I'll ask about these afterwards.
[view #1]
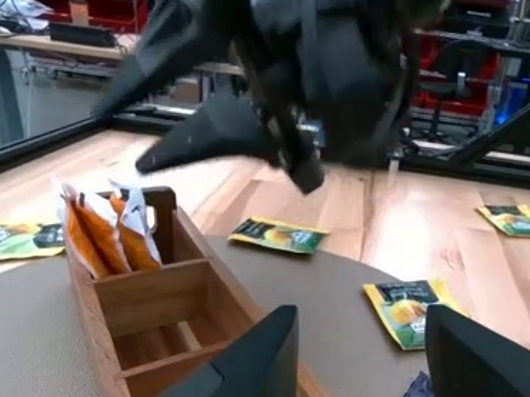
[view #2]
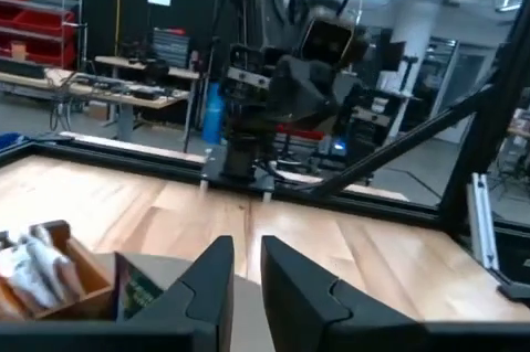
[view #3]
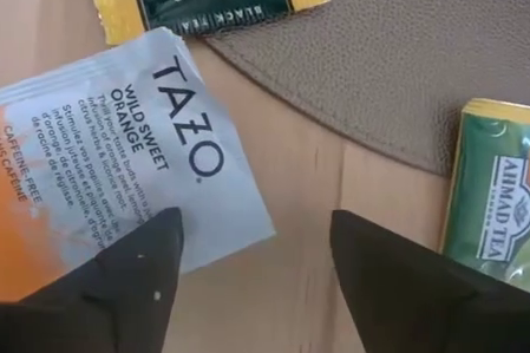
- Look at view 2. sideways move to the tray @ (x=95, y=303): left: 9.1 cm
